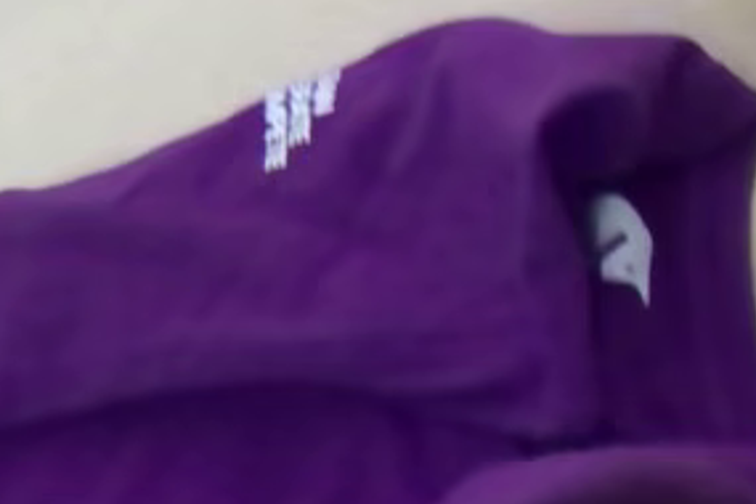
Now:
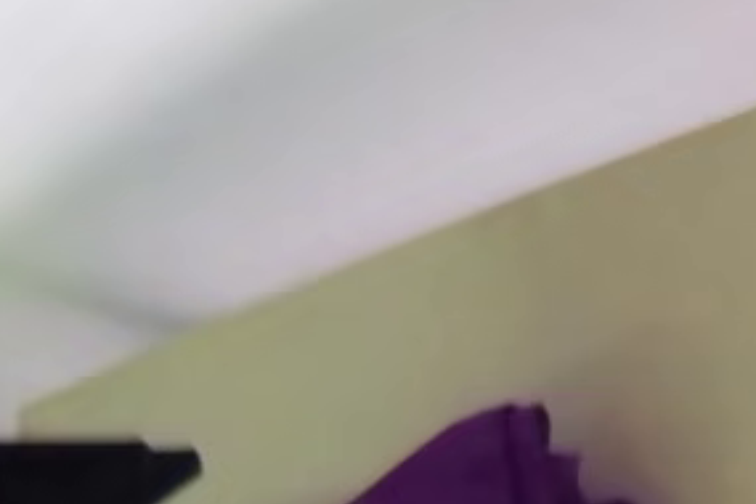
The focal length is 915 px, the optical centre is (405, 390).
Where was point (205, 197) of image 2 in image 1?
out of view
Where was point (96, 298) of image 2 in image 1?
out of view
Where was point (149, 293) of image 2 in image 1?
out of view
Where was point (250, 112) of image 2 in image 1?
out of view
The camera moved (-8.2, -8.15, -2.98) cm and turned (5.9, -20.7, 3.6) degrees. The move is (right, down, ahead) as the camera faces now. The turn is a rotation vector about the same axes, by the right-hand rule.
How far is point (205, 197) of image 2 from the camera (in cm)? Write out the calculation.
Match in image 1: out of view, so can't triangulate
Depth by eye ≈ 63.6 cm
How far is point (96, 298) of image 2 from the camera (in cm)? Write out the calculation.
Match in image 1: out of view, so can't triangulate
Depth by eye ≈ 77.4 cm
